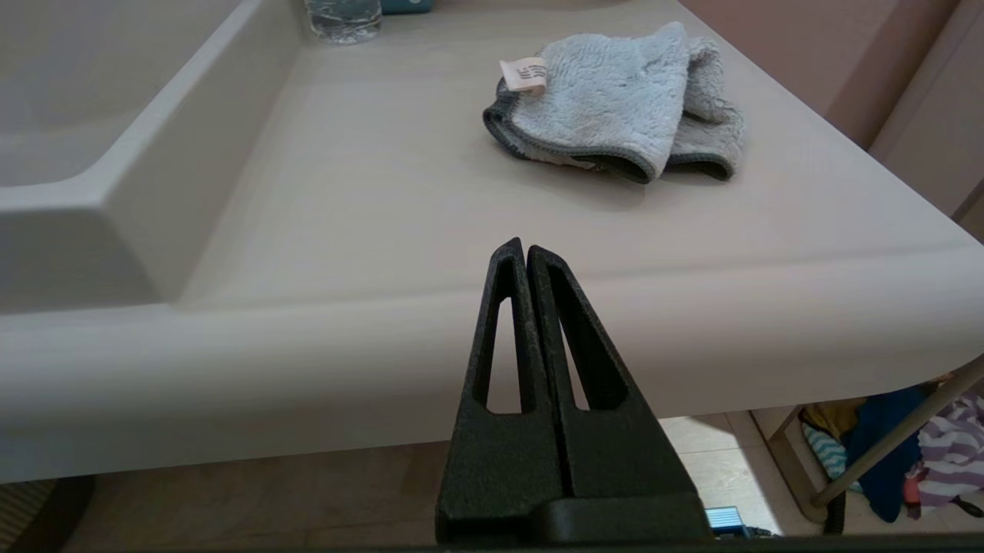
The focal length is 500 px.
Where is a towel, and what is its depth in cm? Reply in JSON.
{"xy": [630, 116], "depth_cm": 25.6}
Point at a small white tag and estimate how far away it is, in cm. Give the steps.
Pixel: (524, 71)
Edge pixels: (503, 76), (546, 76)
Size in pixels = 546 − 503 = 43 px
Real size ≈ 2.3 cm
Depth = focal length × real size ÷ size in pixels = 500 × 2.3 ÷ 43 = 26.7 cm
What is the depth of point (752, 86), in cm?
35.9
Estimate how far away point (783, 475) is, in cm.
98.0
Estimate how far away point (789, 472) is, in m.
0.97
